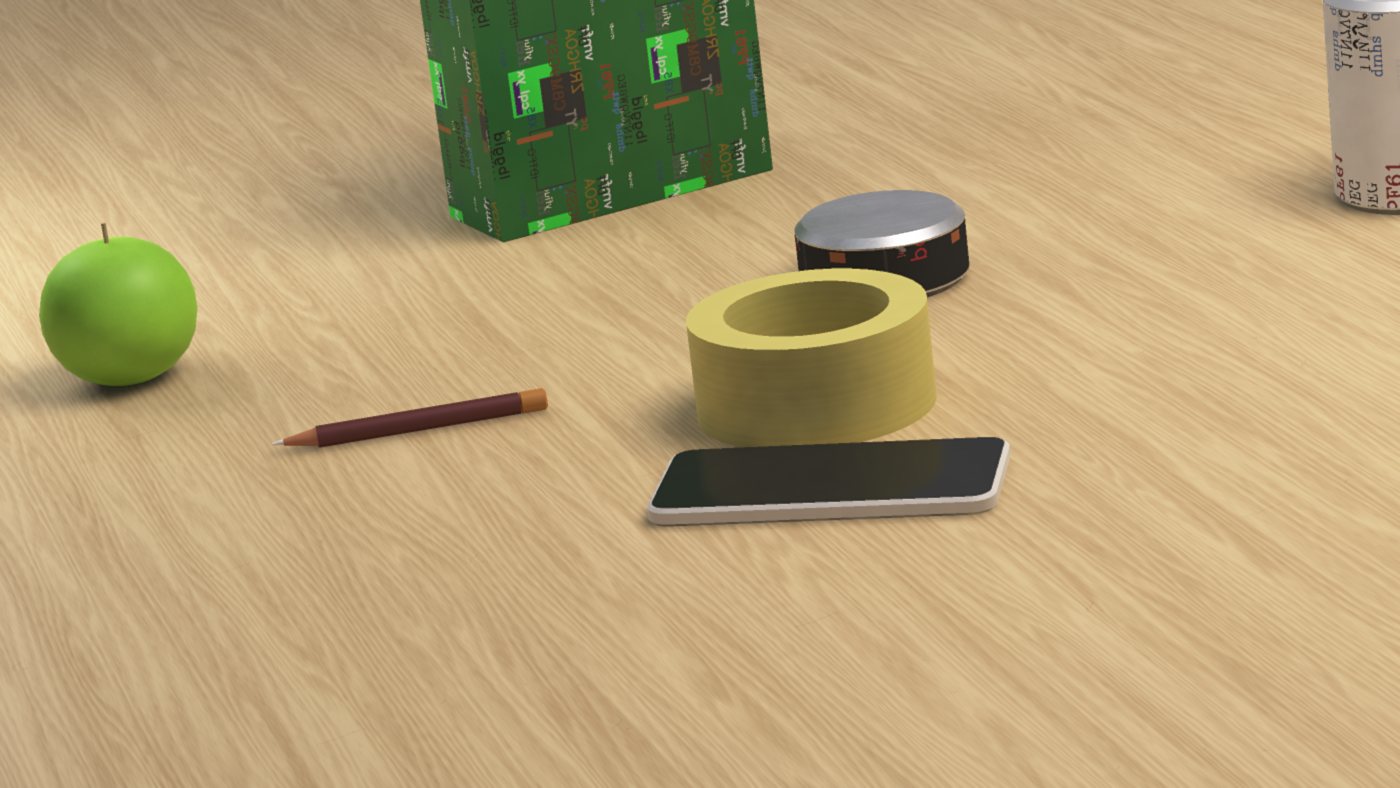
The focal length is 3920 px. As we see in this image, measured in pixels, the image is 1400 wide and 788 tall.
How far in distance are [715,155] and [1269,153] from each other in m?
0.299

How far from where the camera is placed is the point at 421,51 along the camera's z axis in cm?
249.5

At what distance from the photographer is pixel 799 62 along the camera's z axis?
7.758 feet

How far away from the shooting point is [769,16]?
247.8 centimetres

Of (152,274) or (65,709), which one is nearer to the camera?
(65,709)

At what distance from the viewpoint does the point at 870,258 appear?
190.6cm

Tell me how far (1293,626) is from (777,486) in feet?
0.881

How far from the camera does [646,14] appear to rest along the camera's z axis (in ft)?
6.871

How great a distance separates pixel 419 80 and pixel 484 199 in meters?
0.351

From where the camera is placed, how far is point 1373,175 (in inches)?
76.91

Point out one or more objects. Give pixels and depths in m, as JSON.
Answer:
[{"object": "can", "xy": [888, 237], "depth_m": 1.906}, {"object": "phone", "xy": [831, 482], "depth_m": 1.678}]

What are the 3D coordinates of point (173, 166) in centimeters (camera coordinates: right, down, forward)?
(-31.0, -13.4, 230.5)

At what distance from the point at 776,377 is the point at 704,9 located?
429 millimetres

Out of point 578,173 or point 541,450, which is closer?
point 541,450

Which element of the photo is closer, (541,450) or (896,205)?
(541,450)

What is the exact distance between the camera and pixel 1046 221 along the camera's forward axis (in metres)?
2.015

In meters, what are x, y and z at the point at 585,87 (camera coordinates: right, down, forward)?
(-0.061, -0.163, 2.087)

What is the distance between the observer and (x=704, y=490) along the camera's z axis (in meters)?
1.687
